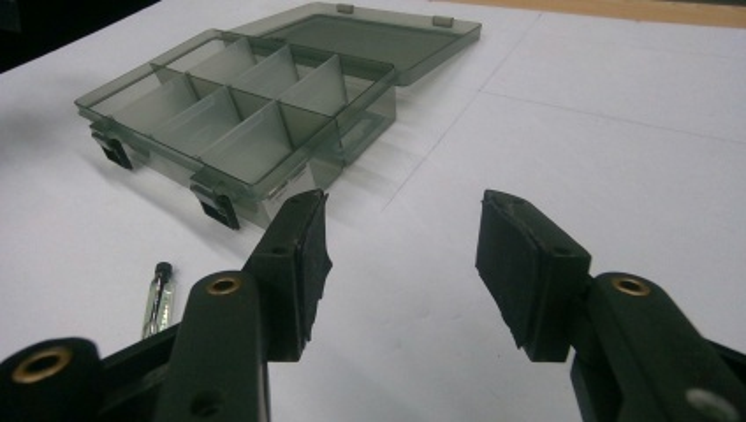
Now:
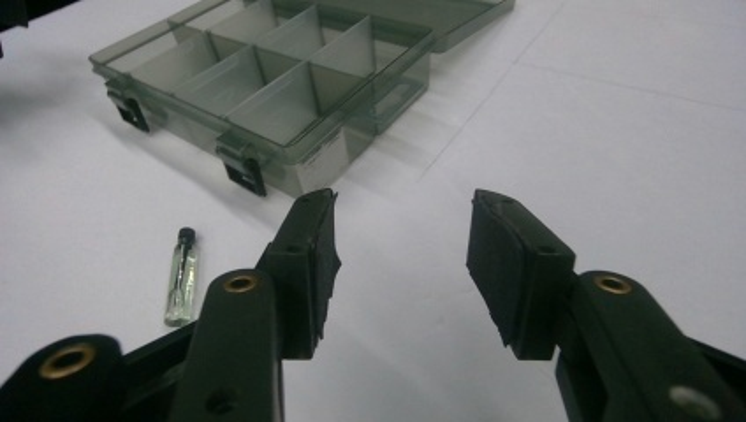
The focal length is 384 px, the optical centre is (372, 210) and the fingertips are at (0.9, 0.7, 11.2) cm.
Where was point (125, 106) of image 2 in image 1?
[109, 146]
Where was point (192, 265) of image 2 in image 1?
[167, 299]
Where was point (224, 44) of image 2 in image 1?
[202, 85]
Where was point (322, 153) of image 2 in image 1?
[289, 188]
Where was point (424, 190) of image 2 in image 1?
[389, 219]
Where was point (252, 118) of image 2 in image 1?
[224, 157]
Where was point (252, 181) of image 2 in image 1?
[226, 216]
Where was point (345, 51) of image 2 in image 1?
[315, 87]
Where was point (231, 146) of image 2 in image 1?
[203, 185]
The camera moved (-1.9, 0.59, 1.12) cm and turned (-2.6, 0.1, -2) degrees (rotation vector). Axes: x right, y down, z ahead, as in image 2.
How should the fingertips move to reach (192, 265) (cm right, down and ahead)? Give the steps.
Match in image 1: (167, 299)
Lens distortion: small
Without the rotation = (167, 299) rotated by (2.6, -0.1, 2) degrees = (165, 274)
Parallax in x = 165 - 192 = -27 px
Pixels from centre = 165 - 372 = -207 px
Depth = (focal length · move right - pixels from centre · move ahead) / parallax = (384 · (-1.9) - (-207) · 1.12) / (-27) = (-729.6 - (-231.84)) / (-27) = -497.76 / (-27) = 18.4 cm
Right of the camera = (x - centre x) · depth / focal length = (192 - 372) · 18.4 / 384 = -8.6 cm
Down from the camera = (y - centre y) · depth / focal length = (265 - 210) · 18.4 / 384 = 2.6 cm
Offset = (right, down, depth) - fingertips = (-8.6, 2.6, 18.4) - (0.9, 0.7, 11.2) = (-9.5, 1.9, 7.2) cm
Between the fingers? no
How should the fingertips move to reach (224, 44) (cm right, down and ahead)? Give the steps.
Match in image 1: (202, 85)
Lens distortion: small
Without the rotation = (202, 85) rotated by (2.6, -0.1, 2) degrees = (203, 59)
Parallax in x = 203 - 224 = -21 px
Pixels from centre = 203 - 372 = -169 px
Depth = (focal length · move right - pixels from centre · move ahead) / parallax = (384 · (-1.9) - (-169) · 1.12) / (-21) = (-729.6 - (-189.28)) / (-21) = -540.32 / (-21) = 25.7 cm
Right of the camera ≈ -10.0 cm
Down from the camera ≈ -11.3 cm
Offset = (right, down, depth) - fingertips = (-10.0, -11.3, 25.7) - (0.9, 0.7, 11.2) = (-10.9, -12.0, 14.5) cm
Between the fingers? no
